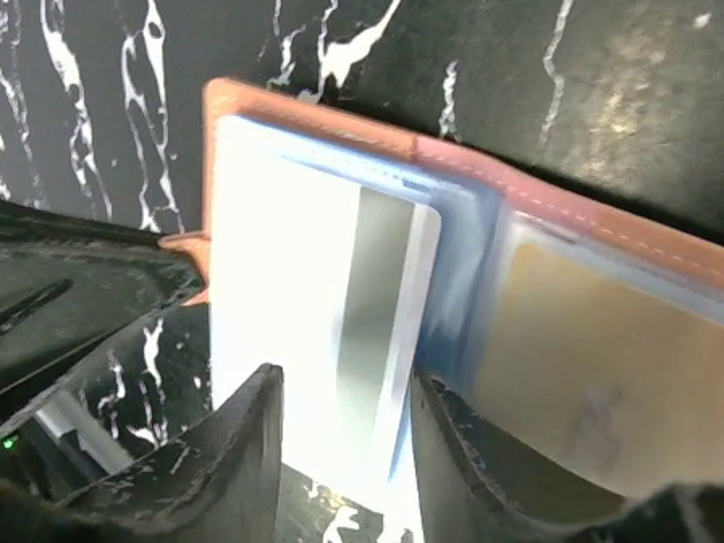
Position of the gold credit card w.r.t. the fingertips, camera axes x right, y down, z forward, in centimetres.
(5.3, -0.3, -3.3)
